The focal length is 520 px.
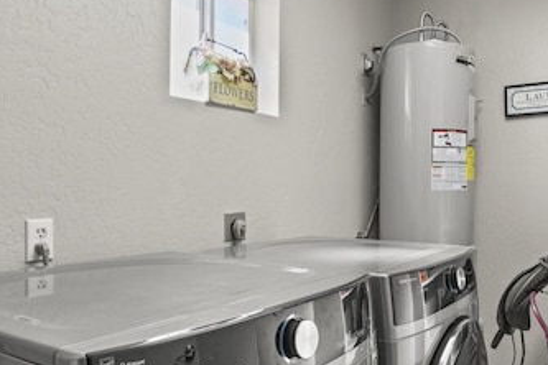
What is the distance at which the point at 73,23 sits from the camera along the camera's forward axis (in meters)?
1.59

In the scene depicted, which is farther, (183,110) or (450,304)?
(183,110)

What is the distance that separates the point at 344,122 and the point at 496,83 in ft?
3.13

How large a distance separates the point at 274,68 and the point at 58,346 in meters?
1.79

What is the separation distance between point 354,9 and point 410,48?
419 mm

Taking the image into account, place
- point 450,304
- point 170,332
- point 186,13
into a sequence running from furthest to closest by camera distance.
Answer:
1. point 186,13
2. point 450,304
3. point 170,332

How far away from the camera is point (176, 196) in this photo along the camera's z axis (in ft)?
6.13

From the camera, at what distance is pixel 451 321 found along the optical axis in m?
1.37

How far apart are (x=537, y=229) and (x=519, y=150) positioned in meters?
0.46

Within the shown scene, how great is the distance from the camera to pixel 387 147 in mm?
2706

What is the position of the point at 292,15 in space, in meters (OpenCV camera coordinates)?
(0.10, -0.76, 2.38)

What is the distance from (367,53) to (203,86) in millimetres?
1245

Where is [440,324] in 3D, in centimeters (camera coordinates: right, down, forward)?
(44, 38, 130)

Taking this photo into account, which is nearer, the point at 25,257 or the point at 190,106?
the point at 25,257

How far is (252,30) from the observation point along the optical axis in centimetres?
234

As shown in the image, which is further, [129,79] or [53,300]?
[129,79]

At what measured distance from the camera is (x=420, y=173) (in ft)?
8.49

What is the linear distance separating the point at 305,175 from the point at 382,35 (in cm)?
120

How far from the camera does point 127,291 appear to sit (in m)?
1.02

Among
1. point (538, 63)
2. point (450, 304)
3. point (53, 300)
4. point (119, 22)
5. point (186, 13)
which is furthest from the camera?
point (538, 63)

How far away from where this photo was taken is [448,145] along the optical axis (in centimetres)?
258

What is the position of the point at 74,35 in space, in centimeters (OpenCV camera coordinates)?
(-54, -41, 159)

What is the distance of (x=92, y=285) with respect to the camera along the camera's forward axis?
111 centimetres
